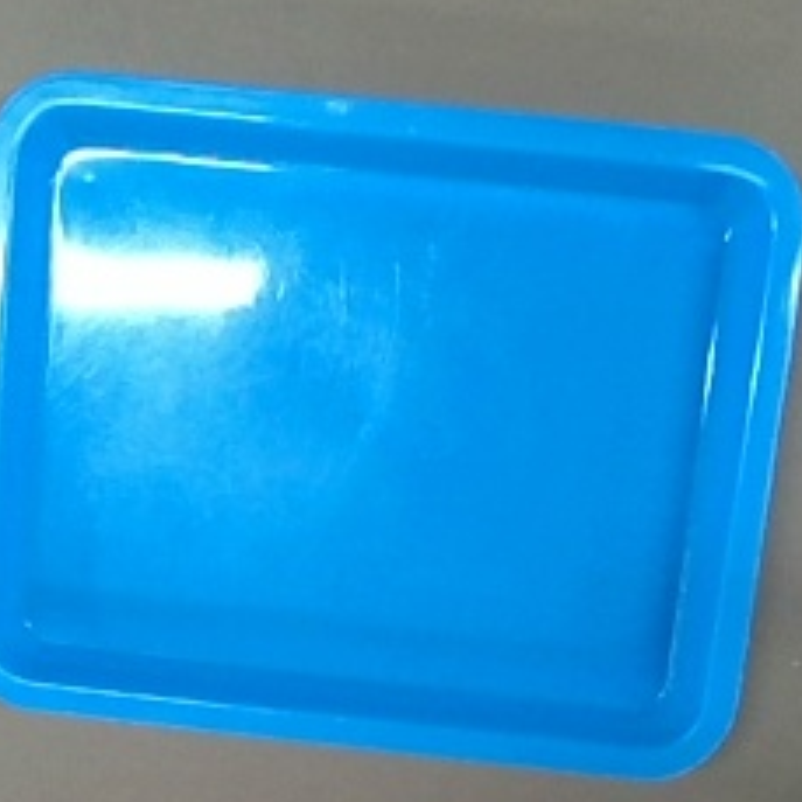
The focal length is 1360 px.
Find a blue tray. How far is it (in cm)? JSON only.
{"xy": [372, 436], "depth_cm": 58.8}
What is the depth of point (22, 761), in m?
0.62
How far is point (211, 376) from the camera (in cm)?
58.7
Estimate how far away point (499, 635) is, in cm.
59.9
